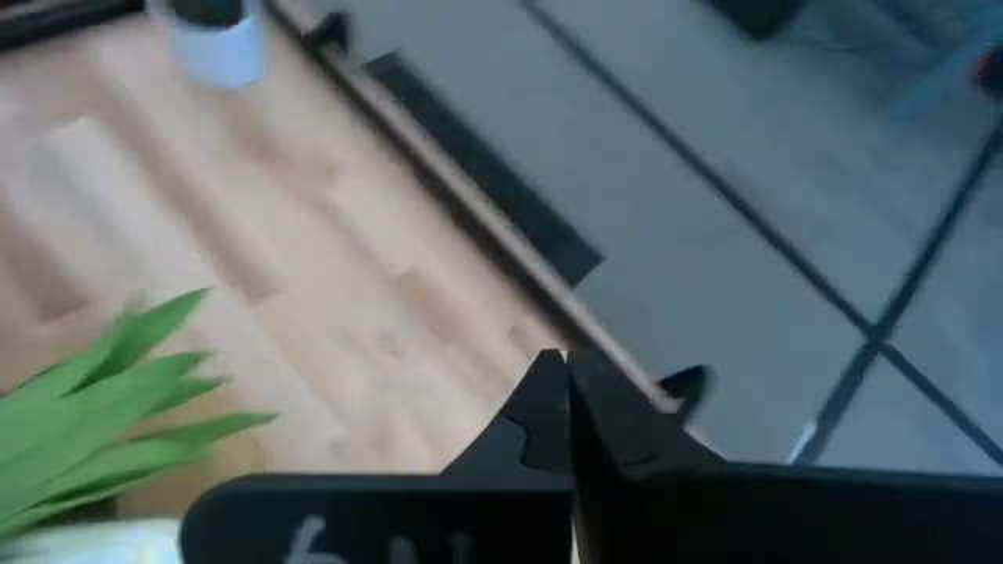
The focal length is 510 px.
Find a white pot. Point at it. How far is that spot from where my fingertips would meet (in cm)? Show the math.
Where the fingertips would meet: at (556, 368), depth ≈ 10.9 cm
White pot: at (217, 54), depth ≈ 52.7 cm
Ahead = object depth - fingertip depth = 52.7 - 10.9 = 41.8 cm
Right of the fingertips ≈ -31.9 cm
Down from the fingertips ≈ -26.1 cm
Distance = sqrt(ahead^2 + right^2 + down^2) = sqrt(41.8^2 + (-31.9)^2 + (-26.1)^2) = 58.7 cm
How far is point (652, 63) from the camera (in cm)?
211.9
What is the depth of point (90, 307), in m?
0.435
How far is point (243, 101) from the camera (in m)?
0.550
